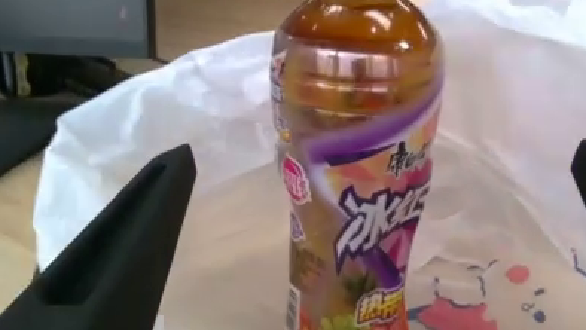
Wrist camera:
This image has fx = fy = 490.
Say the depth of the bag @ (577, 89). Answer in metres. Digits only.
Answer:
0.205
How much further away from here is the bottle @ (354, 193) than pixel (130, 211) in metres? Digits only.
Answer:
0.070
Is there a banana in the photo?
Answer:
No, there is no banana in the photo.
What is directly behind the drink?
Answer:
A crumpled white plastic bag is behind the drink.
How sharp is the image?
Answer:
Slightly soft and grainy
